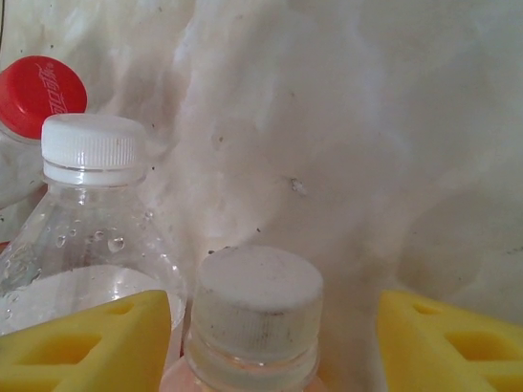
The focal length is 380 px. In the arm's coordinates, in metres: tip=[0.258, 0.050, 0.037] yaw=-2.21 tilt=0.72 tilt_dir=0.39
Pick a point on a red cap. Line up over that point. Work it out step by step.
Red cap: at (37, 96)
Going straight down, the gripper lands at: (274, 308)
Offset right in the picture ≈ -0.098 m
Offset up in the picture ≈ 0.057 m
Picture right, in the arm's axes = (cos(yaw), sin(yaw)) = (cos(-2.21), sin(-2.21)) = (-0.597, -0.803)
Picture up, in the arm's axes = (-sin(yaw), cos(yaw)) = (0.803, -0.597)
Move = offset right × picture right + offset up × picture up = -0.098 × (-0.597, -0.803) + 0.057 × (0.803, -0.597) = (0.104, 0.045) m
New position = tip + move = (0.258, 0.050) + (0.104, 0.045) = (0.362, 0.095) m
Length of the move = √(0.104² + 0.045²) = 0.113 m
Lined up already (within 0.02 m)? 0.113 ≥ 0.02, so no
